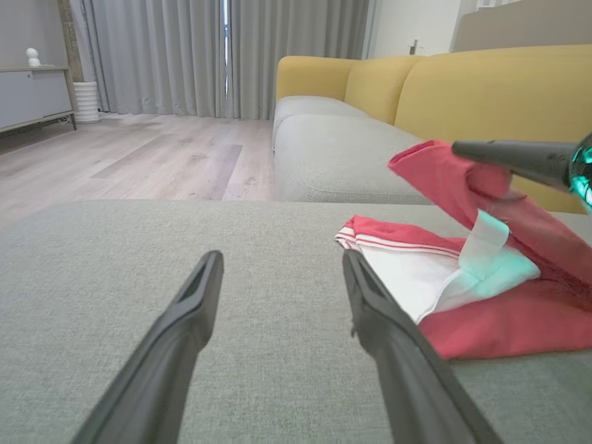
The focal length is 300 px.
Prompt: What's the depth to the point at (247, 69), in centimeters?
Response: 337.0

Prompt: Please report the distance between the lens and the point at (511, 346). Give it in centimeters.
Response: 21.7

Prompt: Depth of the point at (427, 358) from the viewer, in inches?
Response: 2.5

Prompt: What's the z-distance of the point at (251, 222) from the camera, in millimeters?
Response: 376

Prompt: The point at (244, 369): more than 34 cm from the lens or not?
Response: no

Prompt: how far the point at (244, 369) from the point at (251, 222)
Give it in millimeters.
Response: 208

